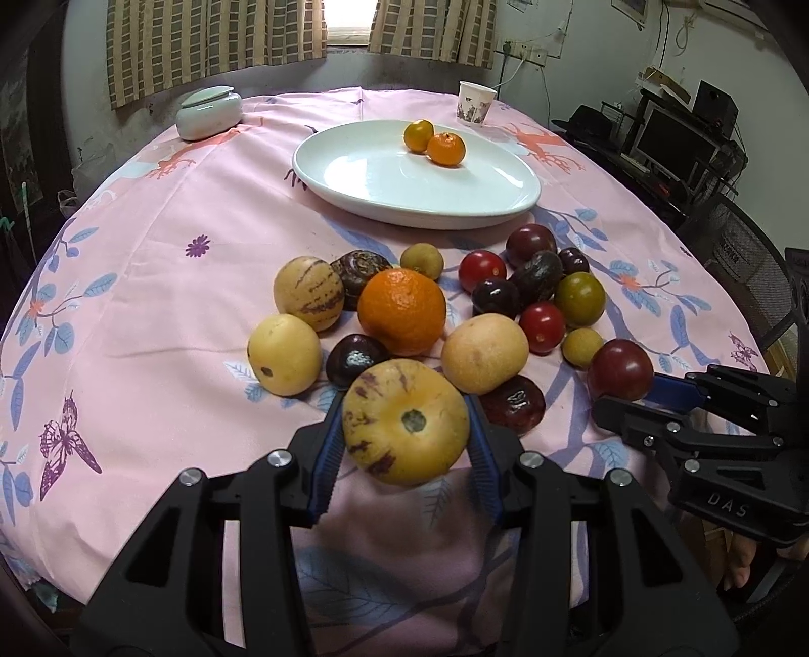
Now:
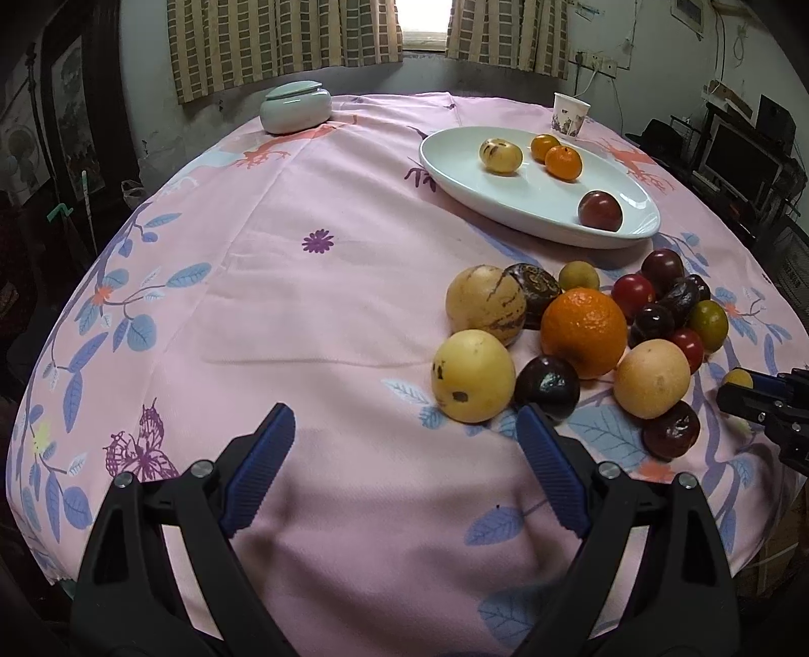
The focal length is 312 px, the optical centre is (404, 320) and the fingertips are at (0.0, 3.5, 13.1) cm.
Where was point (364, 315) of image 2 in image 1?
[220, 308]
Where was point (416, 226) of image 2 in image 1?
[279, 224]
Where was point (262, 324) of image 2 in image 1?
[146, 323]
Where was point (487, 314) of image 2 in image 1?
[297, 300]
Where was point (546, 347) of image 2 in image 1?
[362, 327]
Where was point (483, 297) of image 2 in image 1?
[292, 285]
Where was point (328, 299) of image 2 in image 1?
[196, 297]
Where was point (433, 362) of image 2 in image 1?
[248, 344]
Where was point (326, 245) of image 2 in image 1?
[203, 249]
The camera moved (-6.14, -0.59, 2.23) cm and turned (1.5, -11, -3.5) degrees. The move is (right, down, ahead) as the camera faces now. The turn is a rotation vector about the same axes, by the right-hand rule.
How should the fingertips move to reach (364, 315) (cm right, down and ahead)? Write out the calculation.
Same point in image 1: (220, 308)
Lens distortion: too large to triangulate
Depth: about 17.4 cm
Right of the camera = (x - centre x) * depth / focal length = (364 - 404) * 17.4 / 312 = -2.2 cm
Down from the camera = (y - centre y) * depth / focal length = (315 - 320) * 17.4 / 312 = -0.3 cm
Offset = (right, down, depth) - fingertips = (-2.2, -0.3, 17.4) - (0.0, 3.5, 13.1) = (-2.2, -3.8, 4.3) cm
Between the fingers? no
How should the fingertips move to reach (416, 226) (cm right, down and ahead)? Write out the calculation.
Same point in image 1: (279, 224)
Lens distortion: too large to triangulate
Depth: about 23.5 cm
Right of the camera: about 0.9 cm
Down from the camera: about -7.3 cm
Offset = (right, down, depth) - fingertips = (0.9, -7.3, 23.5) - (0.0, 3.5, 13.1) = (0.9, -10.8, 10.4) cm
Between the fingers? no
